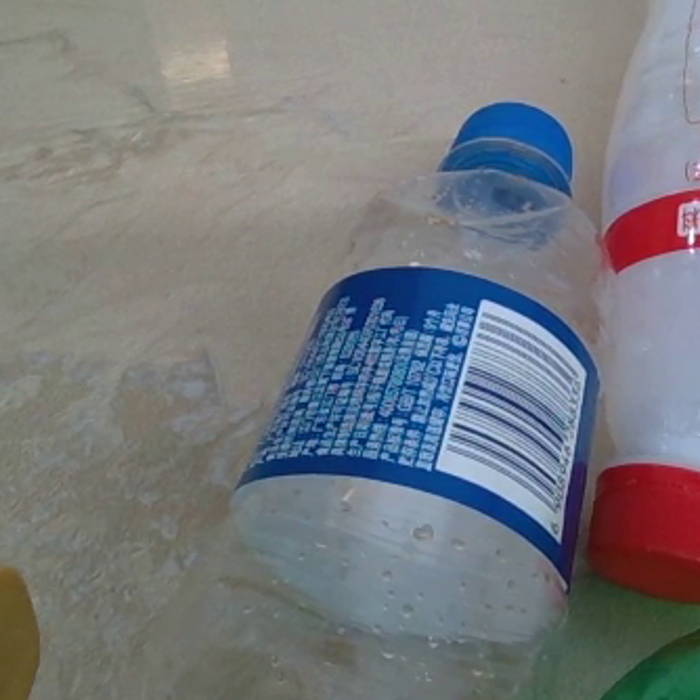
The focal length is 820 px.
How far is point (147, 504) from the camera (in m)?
0.175
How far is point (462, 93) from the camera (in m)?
0.264
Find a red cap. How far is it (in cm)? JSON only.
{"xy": [673, 529], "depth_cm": 14.1}
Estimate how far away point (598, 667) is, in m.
0.153
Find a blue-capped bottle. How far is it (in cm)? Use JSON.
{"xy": [380, 608], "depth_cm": 11.1}
